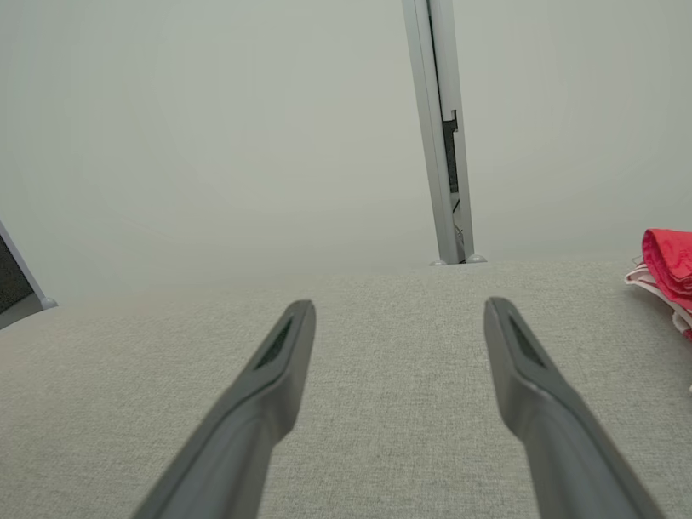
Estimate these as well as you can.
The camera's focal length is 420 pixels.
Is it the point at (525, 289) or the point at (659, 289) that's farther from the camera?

The more distant is the point at (525, 289).

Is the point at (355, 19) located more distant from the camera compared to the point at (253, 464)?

yes

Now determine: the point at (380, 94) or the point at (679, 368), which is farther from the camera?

Probably the point at (380, 94).

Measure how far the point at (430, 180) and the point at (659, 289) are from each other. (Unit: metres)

Best guess: 0.481 m.

